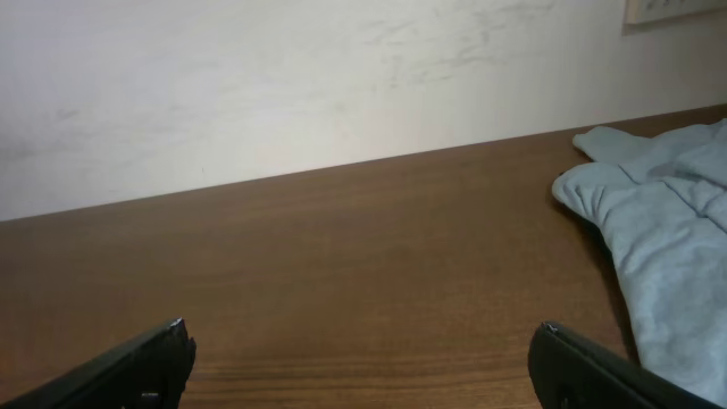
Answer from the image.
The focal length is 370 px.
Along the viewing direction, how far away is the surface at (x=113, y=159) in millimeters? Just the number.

648

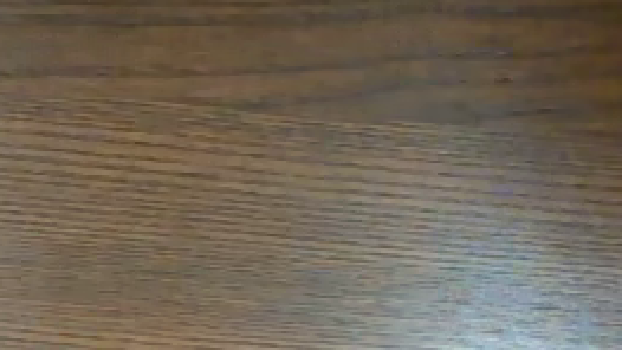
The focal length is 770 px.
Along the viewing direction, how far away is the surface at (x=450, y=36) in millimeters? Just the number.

155

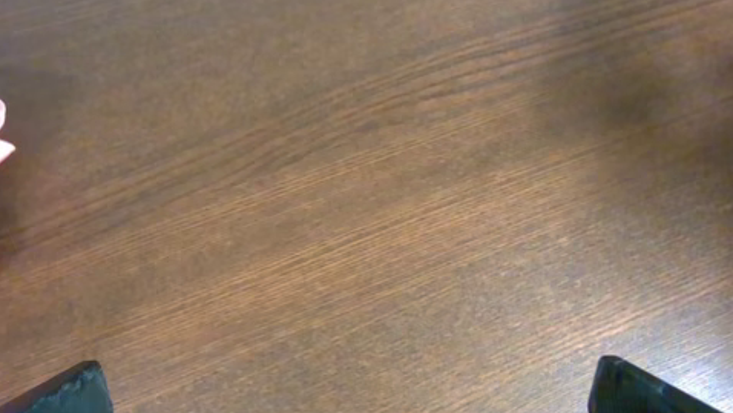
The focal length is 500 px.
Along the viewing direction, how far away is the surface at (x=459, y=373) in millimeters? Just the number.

267

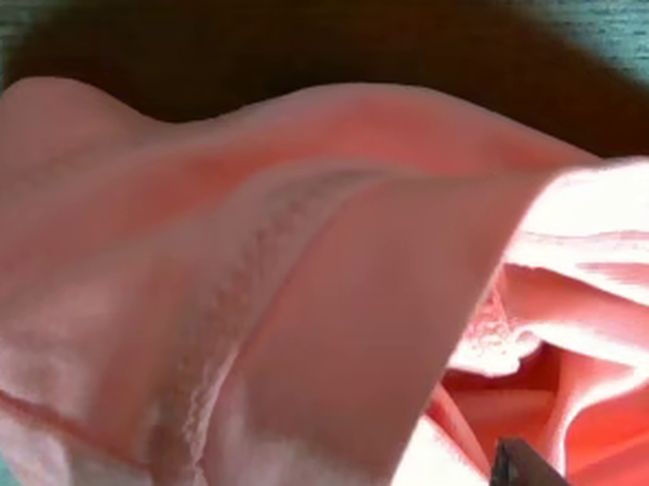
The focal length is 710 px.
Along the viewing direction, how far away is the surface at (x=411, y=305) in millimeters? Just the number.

74

